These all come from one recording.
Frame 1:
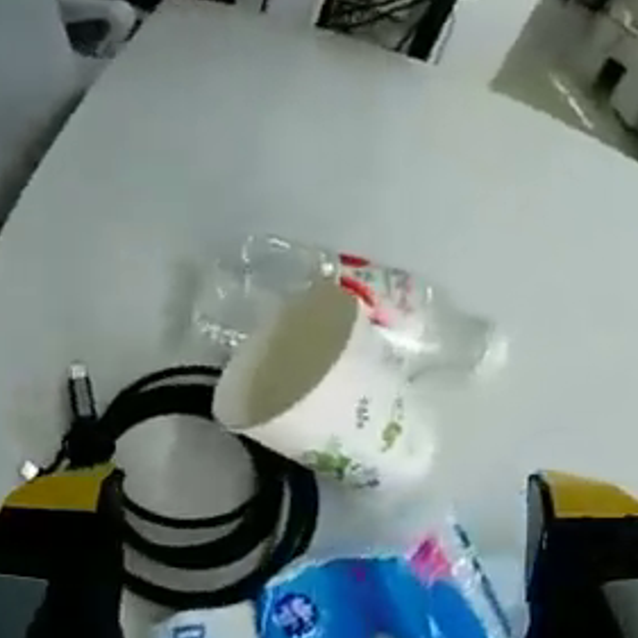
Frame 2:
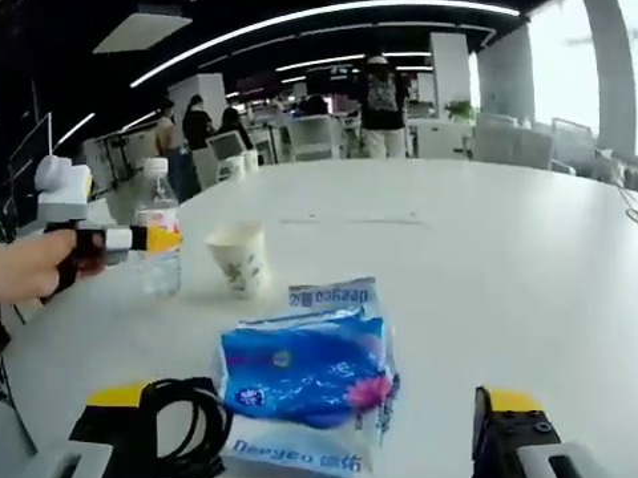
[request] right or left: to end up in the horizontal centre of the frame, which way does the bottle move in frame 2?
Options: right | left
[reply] right
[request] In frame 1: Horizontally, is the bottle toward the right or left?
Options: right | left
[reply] right
